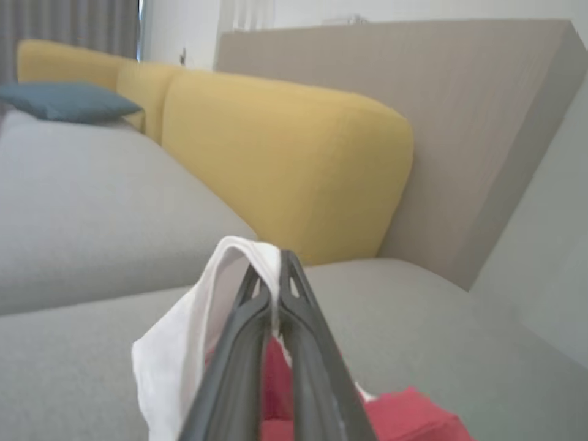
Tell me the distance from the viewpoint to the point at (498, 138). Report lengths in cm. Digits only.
65.1

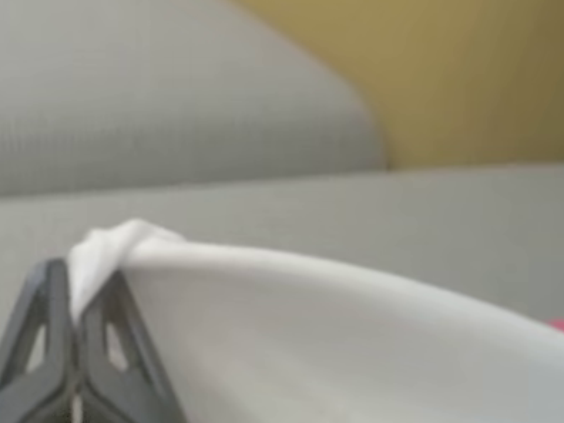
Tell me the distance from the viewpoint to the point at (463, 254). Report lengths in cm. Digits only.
38.6

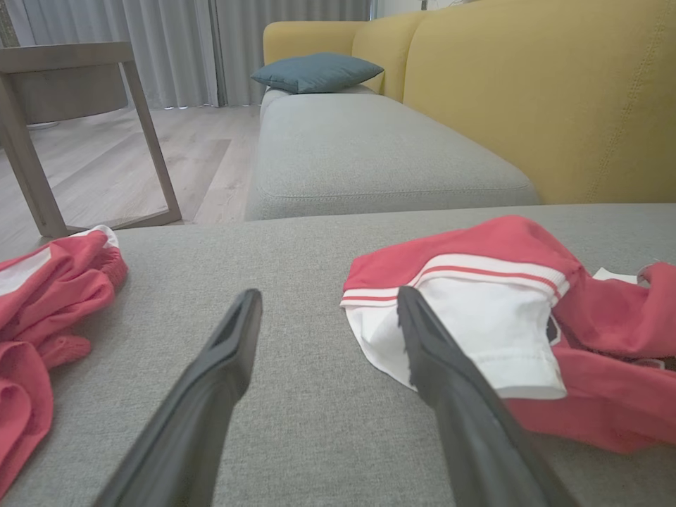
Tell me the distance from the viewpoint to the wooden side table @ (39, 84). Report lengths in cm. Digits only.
71.9

